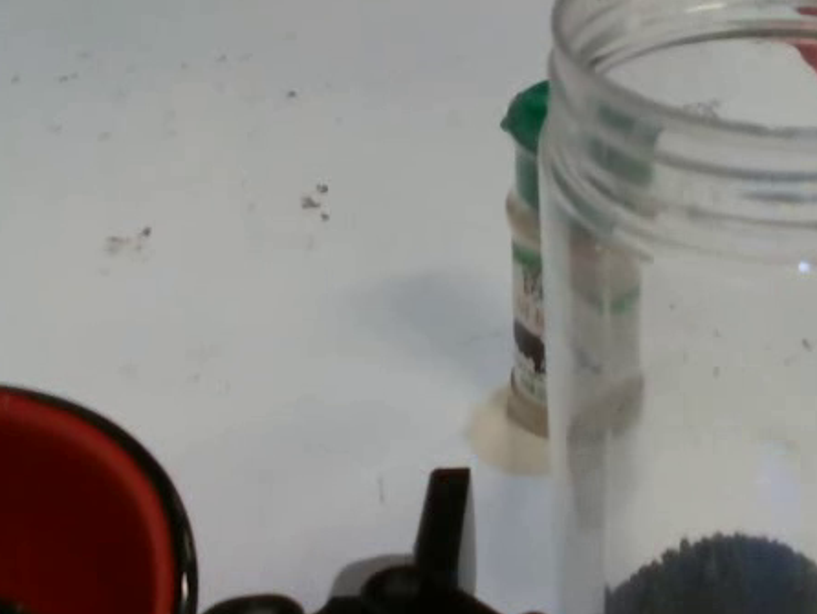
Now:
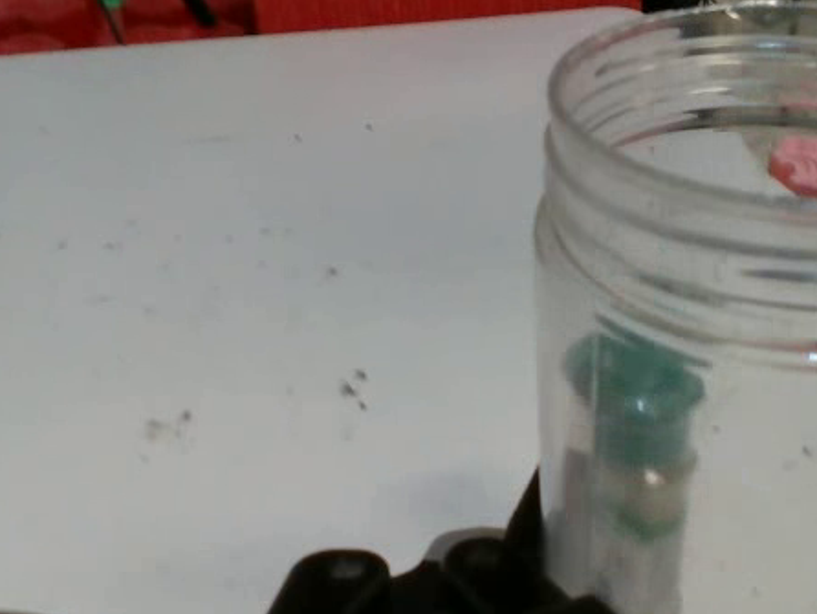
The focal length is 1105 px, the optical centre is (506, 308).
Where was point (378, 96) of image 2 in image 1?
out of view
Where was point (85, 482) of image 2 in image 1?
[46, 295]
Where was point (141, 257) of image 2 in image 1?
[95, 87]
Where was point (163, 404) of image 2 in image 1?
[123, 221]
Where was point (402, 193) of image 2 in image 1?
[361, 18]
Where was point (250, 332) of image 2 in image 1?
[208, 153]
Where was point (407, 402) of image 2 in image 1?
[370, 212]
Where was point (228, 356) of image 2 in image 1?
[186, 176]
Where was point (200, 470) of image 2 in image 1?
[162, 280]
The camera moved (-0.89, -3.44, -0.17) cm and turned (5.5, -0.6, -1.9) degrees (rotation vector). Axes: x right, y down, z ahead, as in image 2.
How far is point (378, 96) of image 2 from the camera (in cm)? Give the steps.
Same point in image 1: out of view, so can't triangulate
Estimated depth ≈ 68.5 cm
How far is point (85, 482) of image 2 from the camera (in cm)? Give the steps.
Same point in image 1: (46, 295)
Lens distortion: small
Corrected for the turn = (46, 295) rotated by (-5.5, 0.6, 1.9) degrees = (57, 386)
Disparity in y = 386 - 482 = -96 px
Pixels from centre = 386 - 308 = 78 px
Depth = (focal length * move down - pixels from centre * move ahead) / disparity = (1105 * (-3.44) - 78 * (-0.17)) / (-96) = (-3801.2 - (-13.26)) / (-96) = -3787.94 / (-96) = 39.5 cm
